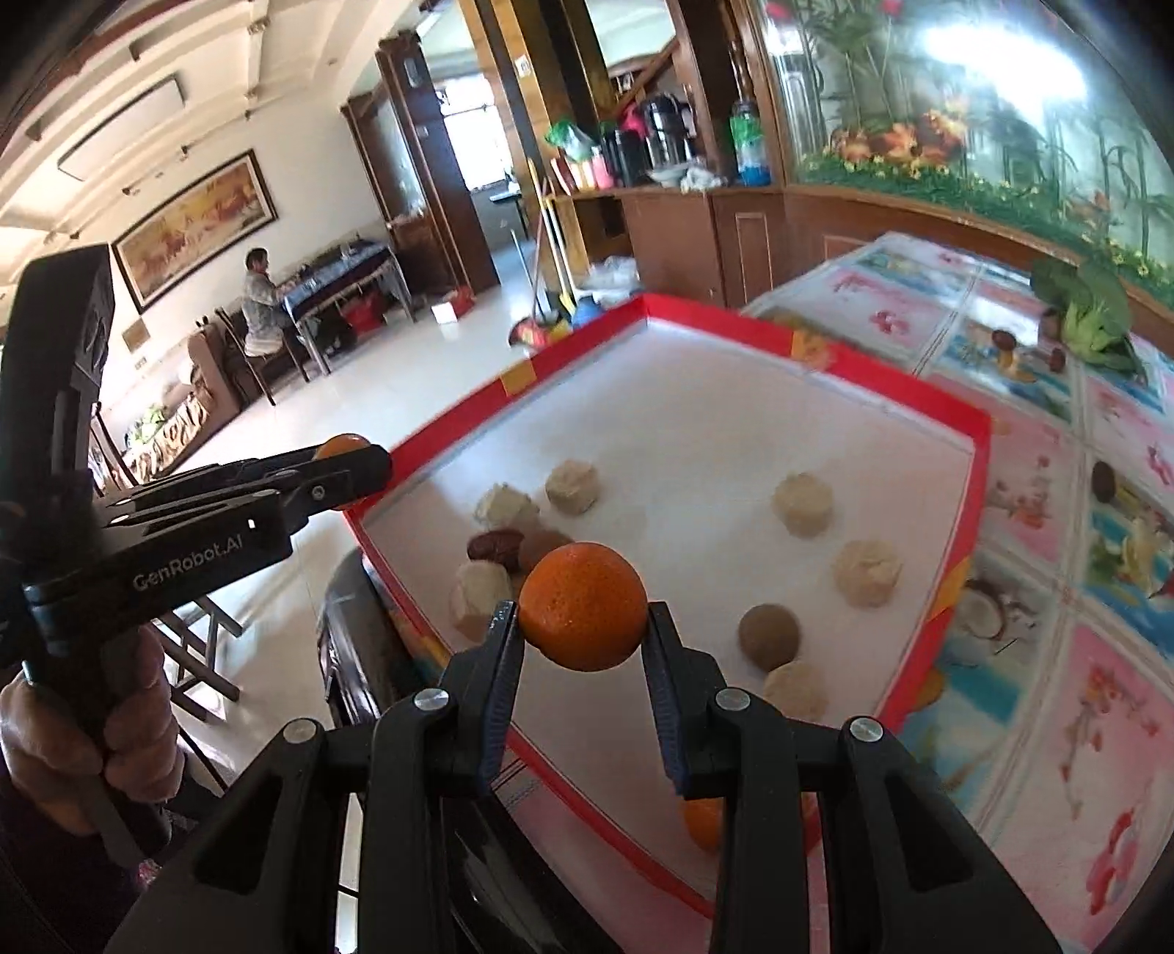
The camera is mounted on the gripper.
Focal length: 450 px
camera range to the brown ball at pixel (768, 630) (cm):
13.4
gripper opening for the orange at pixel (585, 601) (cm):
3.2
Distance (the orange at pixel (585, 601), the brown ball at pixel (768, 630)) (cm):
7.1
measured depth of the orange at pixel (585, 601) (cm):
10.2
